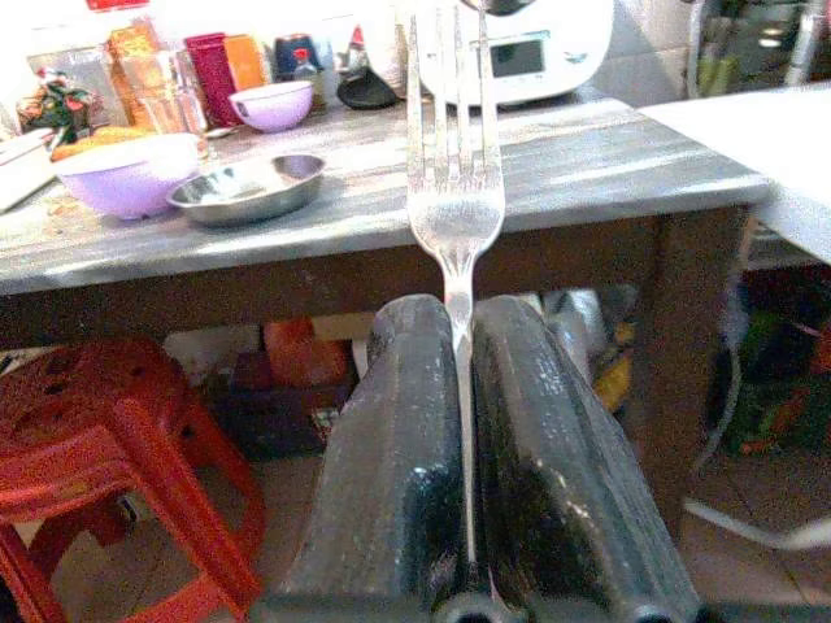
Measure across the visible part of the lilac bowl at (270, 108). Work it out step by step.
True size ≈ 12.0 cm
Opposite edges: (237, 114), (311, 101)
Size in the image = √((311 − 237)² + (114 − 101)²) = 75 px
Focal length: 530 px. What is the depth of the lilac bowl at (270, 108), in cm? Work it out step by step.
Depth = focal length × true size ÷ size in the image = 530 × 12.0 ÷ 75 = 84.8 cm
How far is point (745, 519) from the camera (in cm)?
90.2
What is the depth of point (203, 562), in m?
0.808
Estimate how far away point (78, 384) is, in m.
0.760
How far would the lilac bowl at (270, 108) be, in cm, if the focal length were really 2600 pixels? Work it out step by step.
Depth = focal length × true size ÷ size in the image = 2600 × 12.0 ÷ 75 = 416.0 cm
